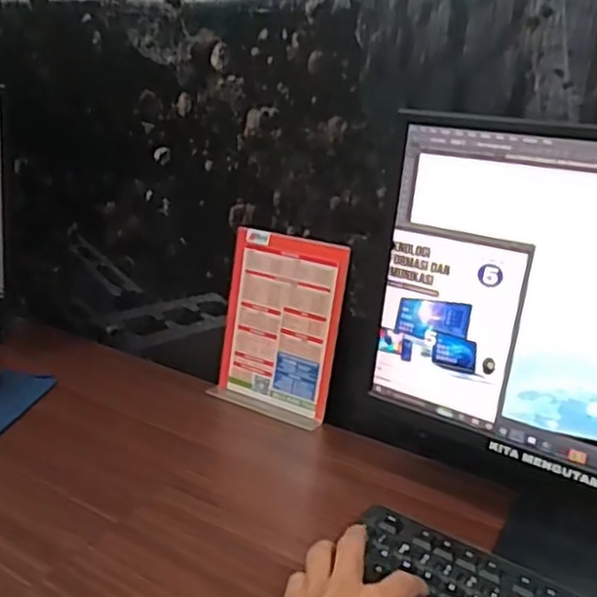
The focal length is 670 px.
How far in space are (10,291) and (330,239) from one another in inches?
21.65

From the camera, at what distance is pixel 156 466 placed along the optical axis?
2.567ft

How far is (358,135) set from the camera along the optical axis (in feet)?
2.421

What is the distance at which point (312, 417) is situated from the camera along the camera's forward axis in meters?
0.808

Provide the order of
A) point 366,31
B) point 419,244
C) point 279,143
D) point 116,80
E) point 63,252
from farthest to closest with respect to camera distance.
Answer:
point 63,252, point 116,80, point 279,143, point 366,31, point 419,244

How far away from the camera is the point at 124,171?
90.7 centimetres

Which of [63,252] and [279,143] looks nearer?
[279,143]

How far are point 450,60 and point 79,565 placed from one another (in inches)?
22.50

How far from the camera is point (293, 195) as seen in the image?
78.2cm

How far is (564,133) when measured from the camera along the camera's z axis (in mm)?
544

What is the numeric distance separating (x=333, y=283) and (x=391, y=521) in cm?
27.9

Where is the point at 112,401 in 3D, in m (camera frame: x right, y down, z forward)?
(-0.235, 0.130, 0.824)

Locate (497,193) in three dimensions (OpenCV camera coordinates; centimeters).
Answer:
(16.4, -8.8, 57.9)

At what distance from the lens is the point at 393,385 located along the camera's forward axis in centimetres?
66.8

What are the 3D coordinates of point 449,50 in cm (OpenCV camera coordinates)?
(14.5, -24.3, 67.0)

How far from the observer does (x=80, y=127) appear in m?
0.923

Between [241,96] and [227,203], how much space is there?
0.423ft

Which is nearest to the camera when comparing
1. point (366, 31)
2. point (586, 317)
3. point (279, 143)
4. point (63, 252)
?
point (586, 317)

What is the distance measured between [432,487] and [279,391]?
0.213m

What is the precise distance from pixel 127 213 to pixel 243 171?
20.7cm

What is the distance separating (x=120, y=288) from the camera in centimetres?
95.7

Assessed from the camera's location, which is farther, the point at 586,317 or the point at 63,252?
the point at 63,252

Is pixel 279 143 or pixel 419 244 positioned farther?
pixel 279 143
